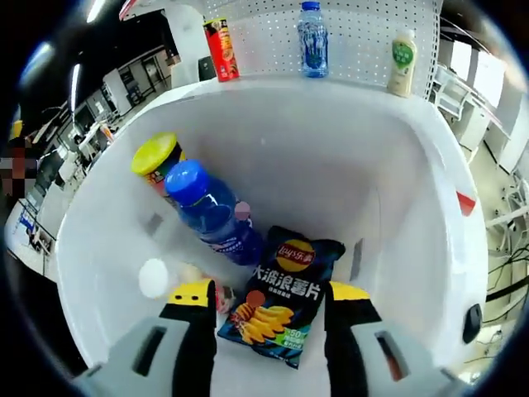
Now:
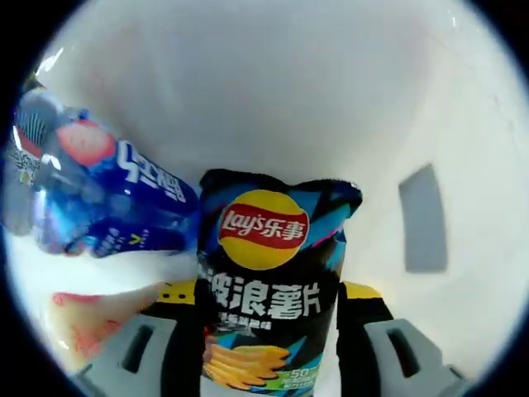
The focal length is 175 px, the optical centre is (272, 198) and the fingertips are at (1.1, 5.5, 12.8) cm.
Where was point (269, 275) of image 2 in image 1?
[294, 274]
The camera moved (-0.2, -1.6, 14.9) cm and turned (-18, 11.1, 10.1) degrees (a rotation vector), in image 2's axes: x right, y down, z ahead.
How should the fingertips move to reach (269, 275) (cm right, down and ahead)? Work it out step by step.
In image 1: (294, 274)
Lens distortion: too large to triangulate
Depth ~ 8.6 cm
Right of the camera ~ -0.1 cm
Down from the camera ~ 4.0 cm
From the fingertips = (right, down, depth) - fingertips = (-0.1, 4.0, 8.6) - (1.1, 5.5, 12.8) = (-1.2, -1.5, -4.2) cm
Is that point where the fingertips would close? maybe
